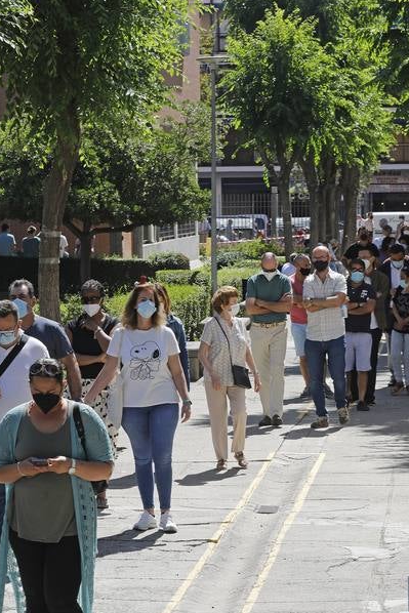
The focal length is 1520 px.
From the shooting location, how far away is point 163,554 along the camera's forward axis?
10.4 meters

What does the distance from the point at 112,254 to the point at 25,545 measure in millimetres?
37827

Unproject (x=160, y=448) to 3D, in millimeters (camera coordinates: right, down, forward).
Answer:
(-316, 1018, 10893)

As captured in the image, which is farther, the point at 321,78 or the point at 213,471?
the point at 321,78

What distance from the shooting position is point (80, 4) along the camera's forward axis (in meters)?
17.5

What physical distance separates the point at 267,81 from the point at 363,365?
18.3 metres

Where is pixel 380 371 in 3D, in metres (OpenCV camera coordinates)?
(2.55, 0.94, 21.95)

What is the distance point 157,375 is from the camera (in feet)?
35.7

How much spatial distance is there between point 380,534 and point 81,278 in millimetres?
26943

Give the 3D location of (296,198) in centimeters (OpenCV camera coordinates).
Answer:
(466, -546, 7691)

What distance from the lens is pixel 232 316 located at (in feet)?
45.3

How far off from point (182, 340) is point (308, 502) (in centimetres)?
193

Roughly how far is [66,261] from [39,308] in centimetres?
1893

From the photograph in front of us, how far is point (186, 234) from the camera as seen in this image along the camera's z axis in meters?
59.8

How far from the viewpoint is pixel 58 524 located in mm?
7184

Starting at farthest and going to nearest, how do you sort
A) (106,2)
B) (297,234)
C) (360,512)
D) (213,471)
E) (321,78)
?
(297,234) → (321,78) → (106,2) → (213,471) → (360,512)

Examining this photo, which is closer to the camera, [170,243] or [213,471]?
[213,471]

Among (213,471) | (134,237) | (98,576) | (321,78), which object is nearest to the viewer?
(98,576)

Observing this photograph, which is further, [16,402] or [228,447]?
[228,447]

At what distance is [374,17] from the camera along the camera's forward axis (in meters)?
24.7

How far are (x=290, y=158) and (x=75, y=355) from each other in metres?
26.1

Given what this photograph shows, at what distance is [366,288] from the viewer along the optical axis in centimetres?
1703

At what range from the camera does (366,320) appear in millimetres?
17146
